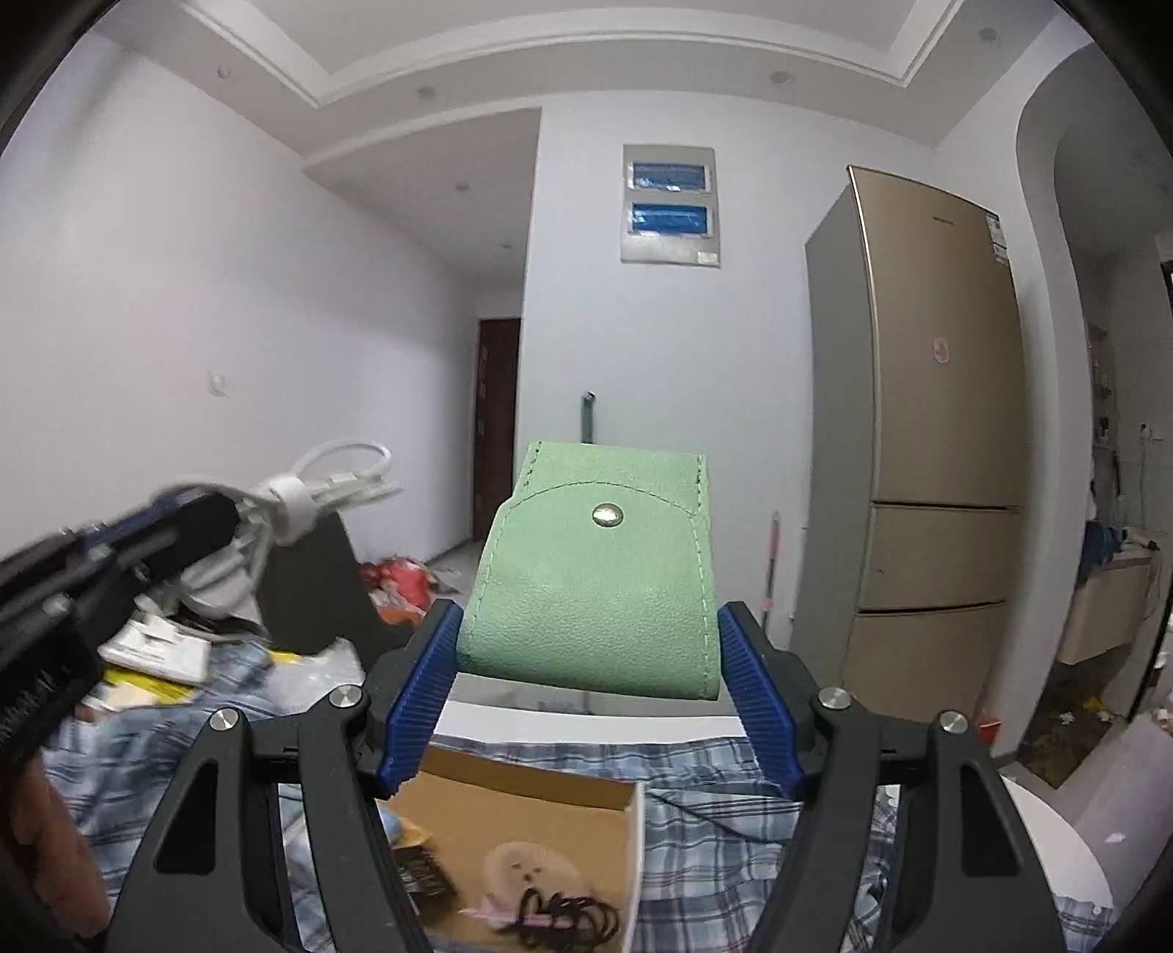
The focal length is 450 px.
Edge to edge, how wide is the green pouch? -> 69 millimeters.
Which one is deeper in the image, the green pouch or the tall fridge? -> The tall fridge.
